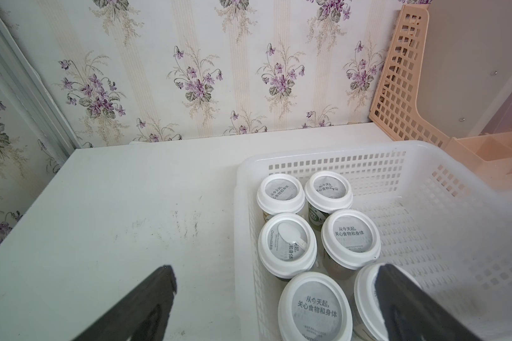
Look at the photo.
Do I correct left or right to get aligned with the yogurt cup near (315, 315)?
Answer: Going by the photo, right.
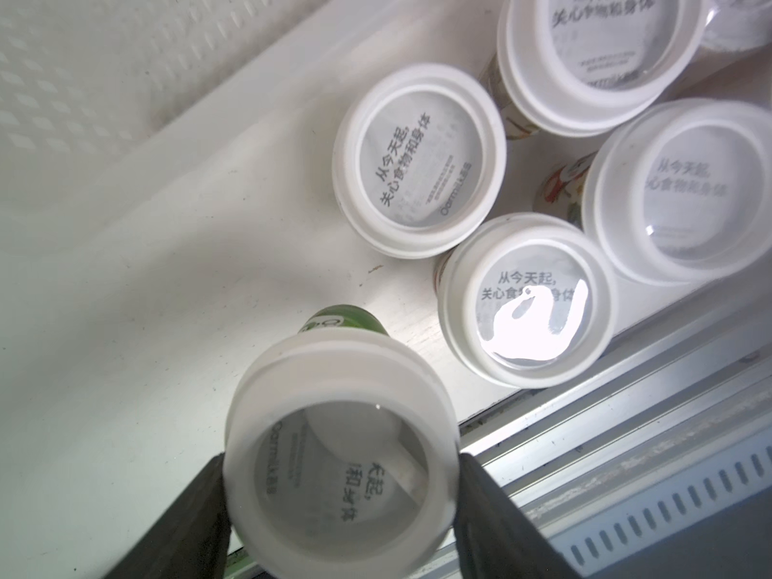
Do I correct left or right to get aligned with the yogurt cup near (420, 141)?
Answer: Going by the photo, right.
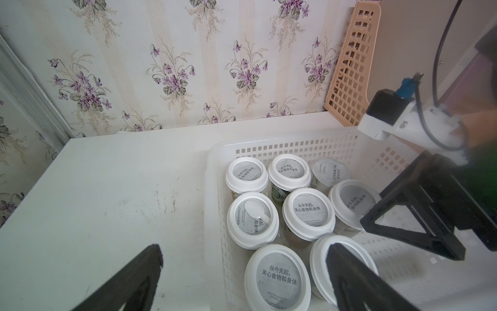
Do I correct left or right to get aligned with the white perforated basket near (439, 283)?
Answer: Going by the photo, right.
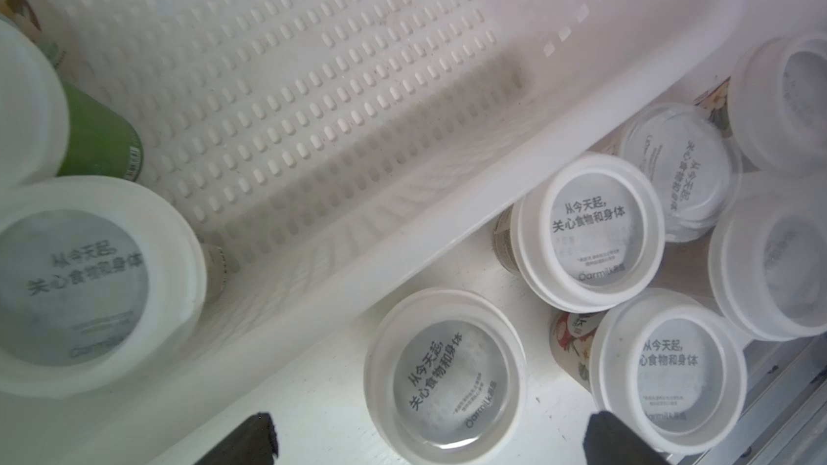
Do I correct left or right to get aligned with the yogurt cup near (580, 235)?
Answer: Going by the photo, right.
